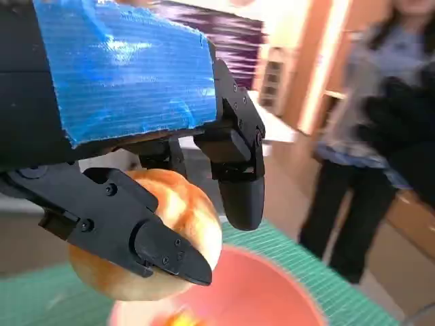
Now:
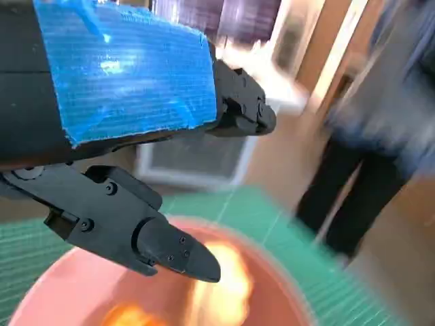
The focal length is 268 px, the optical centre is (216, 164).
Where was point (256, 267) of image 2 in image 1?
[272, 272]
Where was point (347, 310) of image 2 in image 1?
[353, 310]
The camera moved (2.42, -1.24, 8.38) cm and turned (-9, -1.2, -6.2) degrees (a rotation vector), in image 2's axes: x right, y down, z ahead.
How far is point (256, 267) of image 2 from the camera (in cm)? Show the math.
Match in image 1: (272, 272)
Lens distortion: small
Without the rotation = (272, 272) rotated by (9, 1.2, 6.2) degrees = (266, 231)
Shift in y = 231 − 267 = -36 px
Pixels from centre = 231 − 164 = 67 px
Depth = (focal length × move down − pixels from centre × move ahead) / shift = (268 × (-1.24) − 67 × 8.38) / (-36) = (-332.32 − 561.46) / (-36) = -893.78 / (-36) = 24.8 cm
